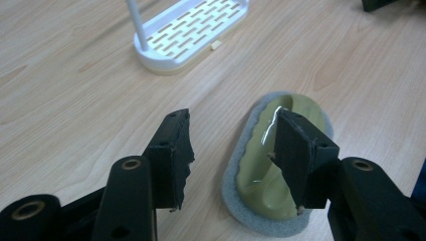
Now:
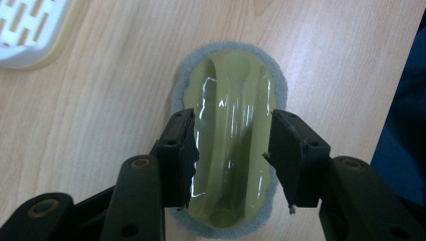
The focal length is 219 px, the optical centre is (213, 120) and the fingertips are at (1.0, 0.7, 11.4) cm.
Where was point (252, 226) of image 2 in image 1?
[289, 229]
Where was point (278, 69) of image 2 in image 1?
[328, 121]
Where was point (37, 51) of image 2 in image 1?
[174, 63]
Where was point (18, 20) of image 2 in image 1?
[169, 47]
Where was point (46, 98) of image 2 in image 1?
[159, 93]
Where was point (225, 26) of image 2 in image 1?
[292, 89]
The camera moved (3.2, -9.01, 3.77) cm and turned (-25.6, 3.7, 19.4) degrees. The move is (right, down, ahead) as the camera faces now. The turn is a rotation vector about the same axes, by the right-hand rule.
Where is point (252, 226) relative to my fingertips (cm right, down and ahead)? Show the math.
Match in image 1: (289, 229)
Lens distortion: small
Without the rotation = (289, 229) rotated by (25.6, -3.7, -19.4) degrees = (281, 99)
Shift in y = 99 − 226 = -127 px
Pixels from centre = 99 − 120 = -21 px
Depth = (focal length × move down − pixels from centre × move ahead) / shift = (219 × (-9.01) − (-21) × 3.77) / (-127) = (-1973.19 − (-79.17)) / (-127) = -1894.02 / (-127) = 14.9 cm
Right of the camera = (x − centre x) × depth / focal length = (252 − 213) × 14.9 / 219 = 2.7 cm
Down from the camera = (y − centre y) × depth / focal length = (226 − 120) × 14.9 / 219 = 7.2 cm
Offset = (right, down, depth) − fingertips = (2.7, 7.2, 14.9) − (1.0, 0.7, 11.4) = (1.7, 6.5, 3.5) cm
Between the fingers? no
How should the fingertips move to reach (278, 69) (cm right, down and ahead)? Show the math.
Match in image 1: (328, 121)
Lens distortion: small
Without the rotation = (328, 121) rotated by (25.6, -3.7, -19.4) degrees = (301, -23)
Shift in y = -23 − 69 = -92 px
Pixels from centre = -23 − 120 = -143 px
Depth = (focal length × move down − pixels from centre × move ahead) / shift = (219 × (-9.01) − (-143) × 3.77) / (-92) = (-1973.19 − (-539.11)) / (-92) = -1434.08 / (-92) = 15.6 cm
Right of the camera = (x − centre x) × depth / focal length = (278 − 213) × 15.6 / 219 = 4.6 cm
Down from the camera = (y − centre y) × depth / focal length = (69 − 120) × 15.6 / 219 = -3.6 cm
Offset = (right, down, depth) − fingertips = (4.6, -3.6, 15.6) − (1.0, 0.7, 11.4) = (3.6, -4.3, 4.2) cm
Between the fingers? no
